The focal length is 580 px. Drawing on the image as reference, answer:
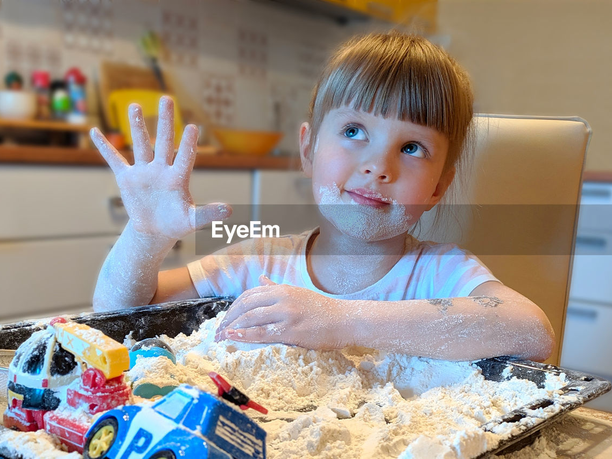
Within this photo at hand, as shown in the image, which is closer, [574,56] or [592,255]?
[592,255]

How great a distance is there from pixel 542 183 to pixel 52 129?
160cm

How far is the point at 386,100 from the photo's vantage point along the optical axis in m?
0.69

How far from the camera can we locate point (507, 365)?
1.80ft

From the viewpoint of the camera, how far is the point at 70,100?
6.41 ft

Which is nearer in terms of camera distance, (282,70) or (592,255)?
(592,255)

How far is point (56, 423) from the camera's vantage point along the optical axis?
36 centimetres

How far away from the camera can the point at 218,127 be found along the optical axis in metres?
2.47

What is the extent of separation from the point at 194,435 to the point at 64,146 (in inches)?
72.0

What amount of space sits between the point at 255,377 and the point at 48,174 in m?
1.32

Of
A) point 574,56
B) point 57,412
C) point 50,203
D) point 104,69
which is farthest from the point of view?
point 574,56

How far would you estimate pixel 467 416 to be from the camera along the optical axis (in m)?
0.46

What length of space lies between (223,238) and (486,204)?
386 millimetres

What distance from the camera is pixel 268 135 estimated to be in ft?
7.38

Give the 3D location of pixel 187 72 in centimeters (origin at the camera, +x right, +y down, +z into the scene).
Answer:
(-48, -64, 236)

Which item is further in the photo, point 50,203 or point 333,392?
point 50,203

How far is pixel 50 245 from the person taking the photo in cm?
164

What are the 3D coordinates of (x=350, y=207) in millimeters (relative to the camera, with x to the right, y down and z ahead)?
(54, -27, 712)

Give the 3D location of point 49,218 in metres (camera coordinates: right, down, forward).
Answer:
(-0.72, -0.03, 1.63)

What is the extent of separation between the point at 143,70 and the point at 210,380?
6.37ft

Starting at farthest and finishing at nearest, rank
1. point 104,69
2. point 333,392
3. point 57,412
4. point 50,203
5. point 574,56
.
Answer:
point 574,56 > point 104,69 > point 50,203 > point 333,392 > point 57,412

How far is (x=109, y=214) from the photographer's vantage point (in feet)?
5.76

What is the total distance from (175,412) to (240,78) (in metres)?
2.39
